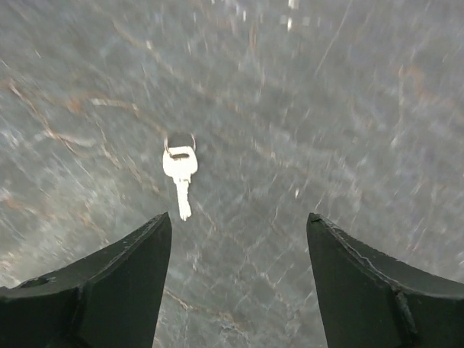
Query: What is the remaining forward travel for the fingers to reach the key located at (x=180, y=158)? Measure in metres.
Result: 0.090 m
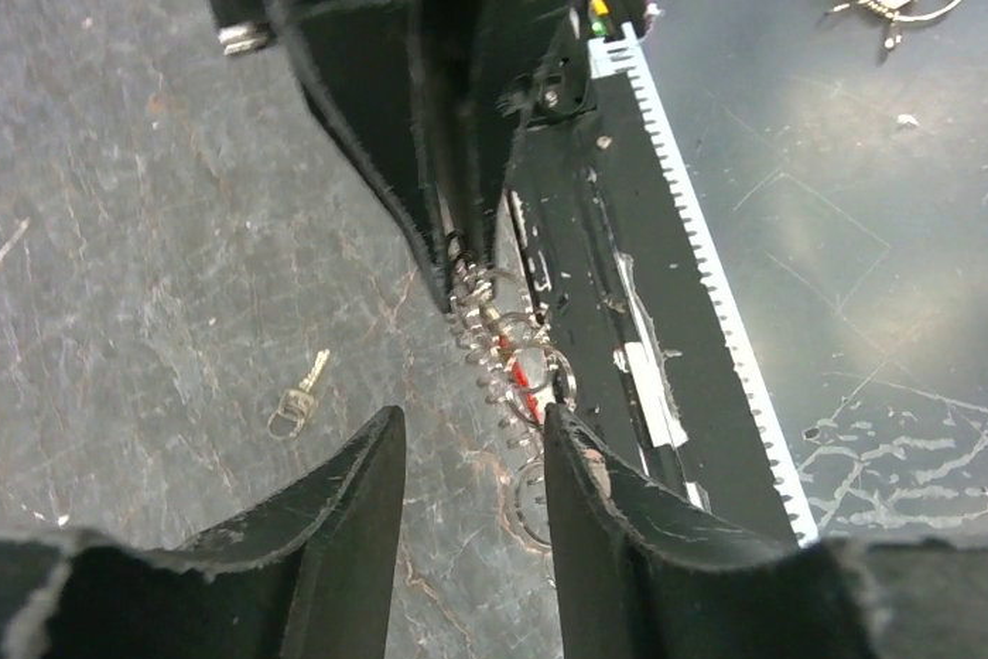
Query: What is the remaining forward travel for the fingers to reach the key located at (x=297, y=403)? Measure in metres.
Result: 0.147 m
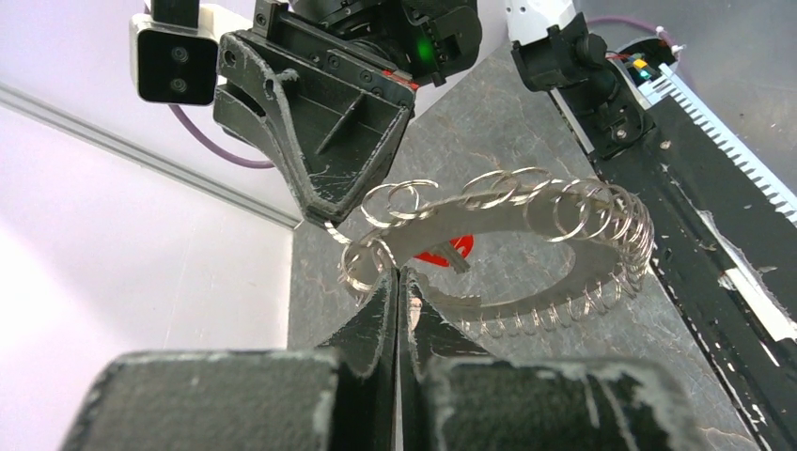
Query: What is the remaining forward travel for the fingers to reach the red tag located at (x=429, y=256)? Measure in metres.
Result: 0.020 m
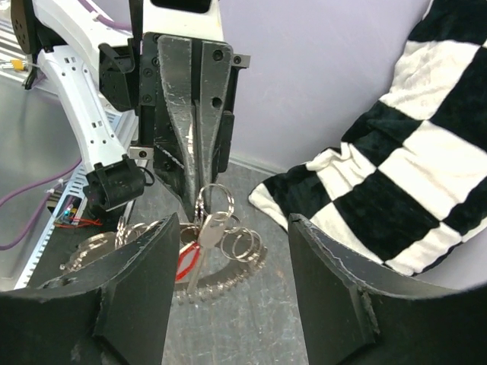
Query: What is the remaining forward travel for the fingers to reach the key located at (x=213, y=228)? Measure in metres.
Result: 0.020 m
